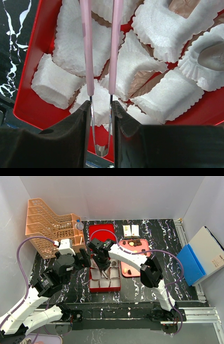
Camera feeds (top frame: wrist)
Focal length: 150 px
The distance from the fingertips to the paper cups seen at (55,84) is 117 mm.
